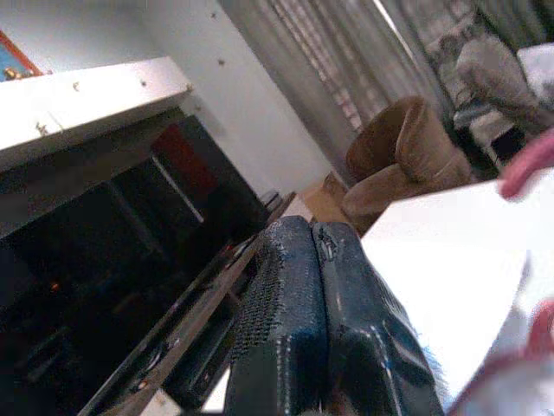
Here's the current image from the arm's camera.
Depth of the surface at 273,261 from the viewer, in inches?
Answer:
Estimated at 2.9 in.
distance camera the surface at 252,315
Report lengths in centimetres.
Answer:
Around 6.3 cm.
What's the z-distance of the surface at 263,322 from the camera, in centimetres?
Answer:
Somewhere near 6.0 cm.
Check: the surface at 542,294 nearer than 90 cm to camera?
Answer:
yes
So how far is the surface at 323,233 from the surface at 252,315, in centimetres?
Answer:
Straight line: 2.9 cm.
